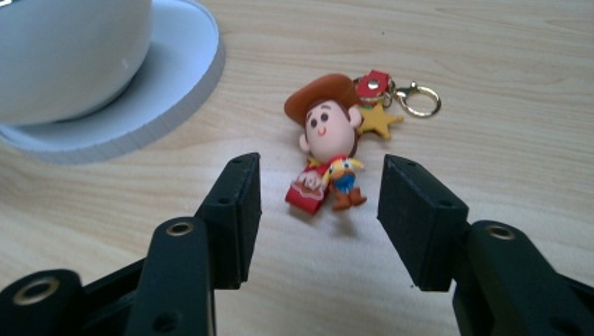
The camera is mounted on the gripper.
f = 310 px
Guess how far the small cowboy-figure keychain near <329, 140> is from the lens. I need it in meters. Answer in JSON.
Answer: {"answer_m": 0.149}
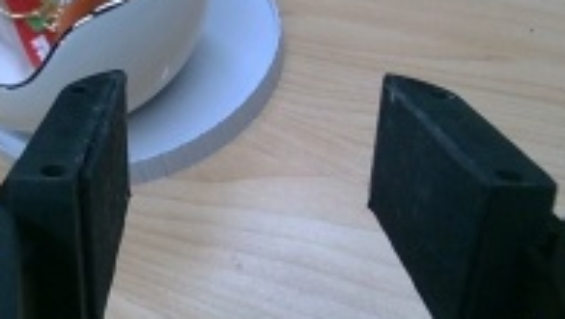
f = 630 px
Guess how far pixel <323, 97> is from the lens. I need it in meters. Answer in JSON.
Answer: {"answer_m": 0.306}
